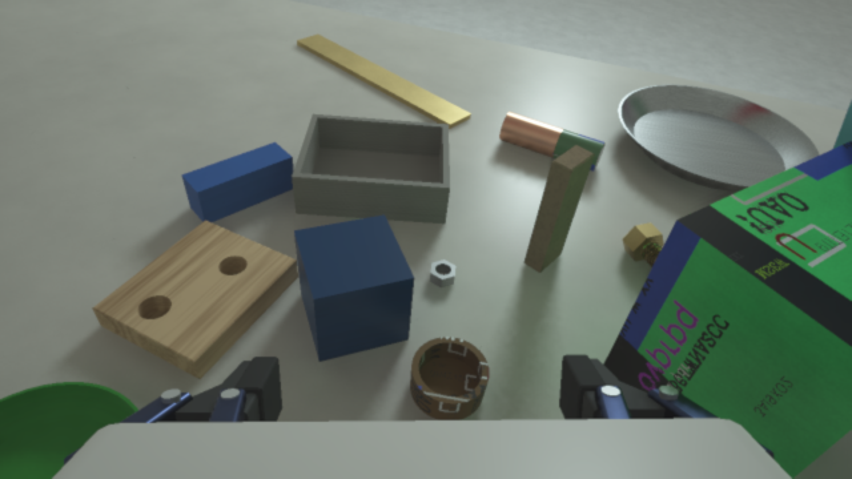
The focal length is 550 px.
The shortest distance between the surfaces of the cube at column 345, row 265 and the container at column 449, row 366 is 1.4 cm.
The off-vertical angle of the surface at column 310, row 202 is 0°.
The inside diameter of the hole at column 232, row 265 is 1.4 cm.
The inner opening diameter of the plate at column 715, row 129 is 13.6 cm.
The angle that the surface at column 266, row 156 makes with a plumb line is 90°.
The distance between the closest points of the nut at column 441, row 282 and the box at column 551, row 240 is 4.1 cm.
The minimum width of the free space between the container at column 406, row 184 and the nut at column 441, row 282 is 3.7 cm.
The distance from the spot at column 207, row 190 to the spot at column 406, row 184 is 10.8 cm.
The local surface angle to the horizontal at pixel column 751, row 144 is 0°.
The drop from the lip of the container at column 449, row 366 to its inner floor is 1.1 cm.
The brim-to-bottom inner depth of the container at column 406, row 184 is 2.3 cm.
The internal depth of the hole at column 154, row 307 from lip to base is 1.1 cm.
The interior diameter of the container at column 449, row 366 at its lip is 2.7 cm.
